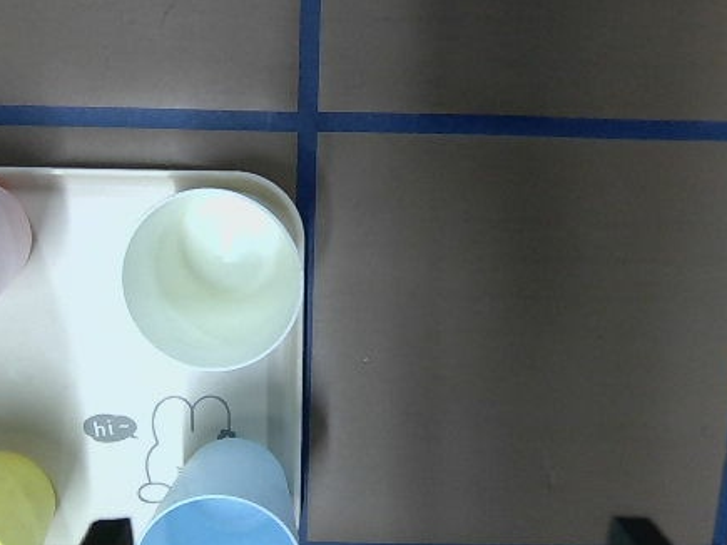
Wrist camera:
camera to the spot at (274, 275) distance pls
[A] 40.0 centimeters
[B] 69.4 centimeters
[A]
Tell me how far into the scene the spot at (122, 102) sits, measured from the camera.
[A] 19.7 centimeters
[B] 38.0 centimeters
[B]
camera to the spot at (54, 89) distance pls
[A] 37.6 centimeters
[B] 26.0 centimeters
[A]
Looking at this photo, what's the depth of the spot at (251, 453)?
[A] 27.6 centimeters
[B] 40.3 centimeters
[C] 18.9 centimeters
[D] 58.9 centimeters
[B]
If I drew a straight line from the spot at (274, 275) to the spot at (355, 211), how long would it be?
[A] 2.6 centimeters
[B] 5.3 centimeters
[B]
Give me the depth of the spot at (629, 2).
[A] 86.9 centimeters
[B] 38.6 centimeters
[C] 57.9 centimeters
[B]
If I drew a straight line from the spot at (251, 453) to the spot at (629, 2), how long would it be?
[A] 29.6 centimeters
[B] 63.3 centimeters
[A]
